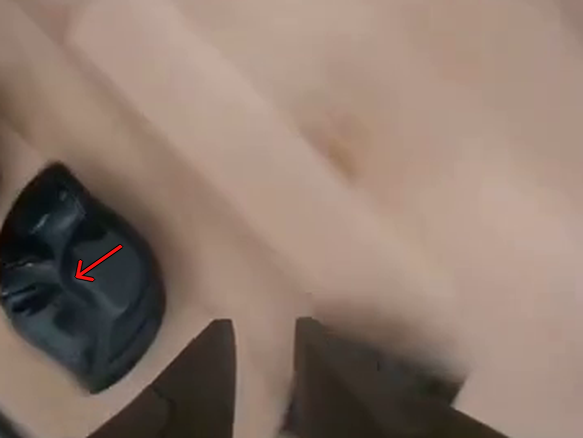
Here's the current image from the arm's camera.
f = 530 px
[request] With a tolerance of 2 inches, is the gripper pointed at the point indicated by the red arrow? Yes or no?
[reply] No
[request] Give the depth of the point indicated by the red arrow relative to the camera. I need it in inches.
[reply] 9.0
